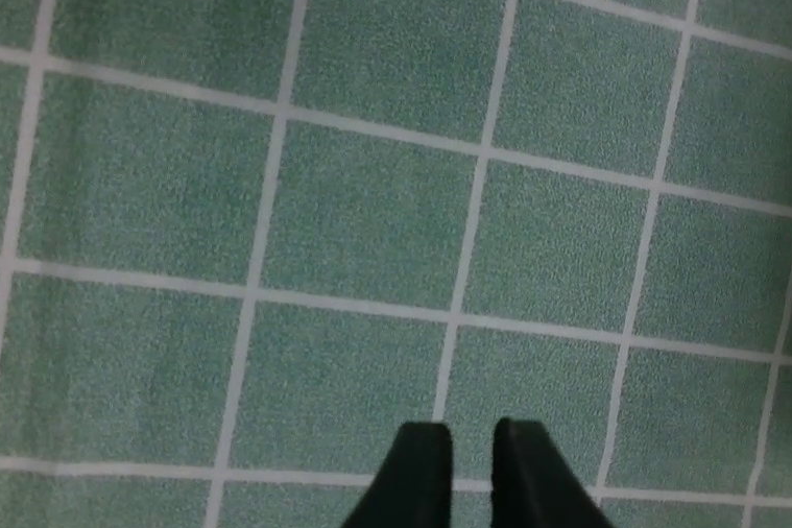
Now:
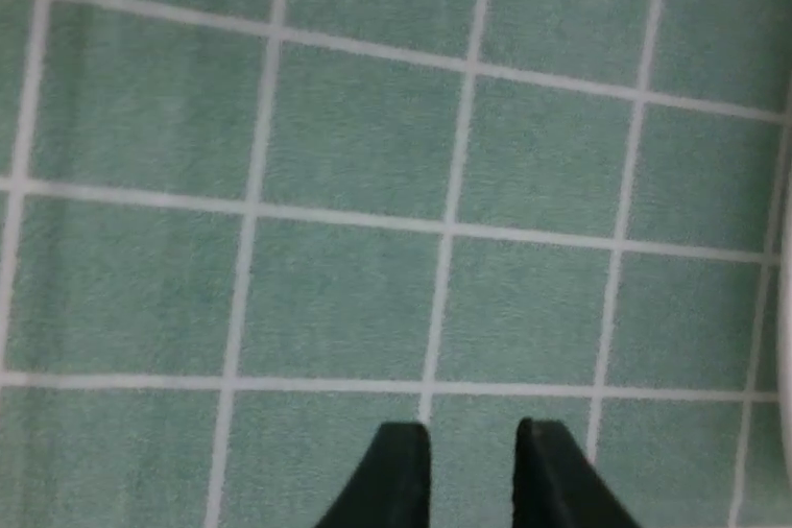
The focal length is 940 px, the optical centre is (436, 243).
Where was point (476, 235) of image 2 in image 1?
[512, 161]
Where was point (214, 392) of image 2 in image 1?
[236, 301]
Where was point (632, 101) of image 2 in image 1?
[680, 33]
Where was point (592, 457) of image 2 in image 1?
[615, 408]
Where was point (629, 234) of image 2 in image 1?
[668, 175]
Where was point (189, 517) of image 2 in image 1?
[199, 428]
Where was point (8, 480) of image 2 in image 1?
[13, 373]
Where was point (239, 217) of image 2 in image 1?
[269, 118]
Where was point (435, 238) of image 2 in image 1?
[470, 161]
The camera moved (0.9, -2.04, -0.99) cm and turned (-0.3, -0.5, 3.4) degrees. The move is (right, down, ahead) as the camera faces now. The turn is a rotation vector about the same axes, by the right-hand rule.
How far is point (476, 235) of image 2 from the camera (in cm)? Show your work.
Match in image 1: (512, 161)
Lens distortion: small
Corrected for the turn = (512, 161) rotated by (0.3, 0.5, -3.4) degrees = (515, 151)
Disparity in y = 151 − 235 = -84 px
Pixels from centre = 151 − 243 = -92 px
Depth = (focal length × move down − pixels from centre × move ahead) / disparity = (940 × (-2.04) − (-92) × (-0.99)) / (-84) = (-1917.6 − 91.08) / (-84) = -2008.68 / (-84) = 23.9 cm
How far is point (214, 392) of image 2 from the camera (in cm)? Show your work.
Match in image 1: (236, 301)
Lens distortion: small
Corrected for the turn = (236, 301) rotated by (0.3, 0.5, -3.4) degrees = (248, 307)
Disparity in y = 307 − 392 = -85 px
Pixels from centre = 307 − 243 = 64 px
Depth = (focal length × move down − pixels from centre × move ahead) / disparity = (940 × (-2.04) − 64 × (-0.99)) / (-85) = (-1917.6 − (-63.36)) / (-85) = -1854.24 / (-85) = 21.8 cm
